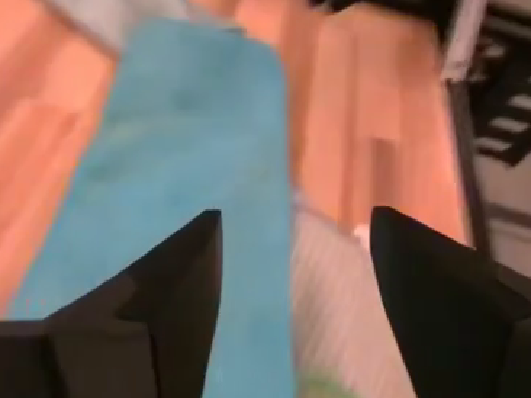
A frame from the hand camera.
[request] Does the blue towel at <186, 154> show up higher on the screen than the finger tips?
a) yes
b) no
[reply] a)
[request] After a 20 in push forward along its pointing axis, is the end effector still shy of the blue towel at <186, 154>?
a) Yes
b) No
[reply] b)
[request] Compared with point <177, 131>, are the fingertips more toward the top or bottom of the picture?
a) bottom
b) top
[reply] a)
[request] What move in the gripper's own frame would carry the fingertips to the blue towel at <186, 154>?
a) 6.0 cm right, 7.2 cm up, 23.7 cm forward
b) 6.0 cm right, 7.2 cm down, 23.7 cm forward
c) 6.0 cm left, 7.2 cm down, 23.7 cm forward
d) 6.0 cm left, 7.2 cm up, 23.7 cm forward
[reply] c)
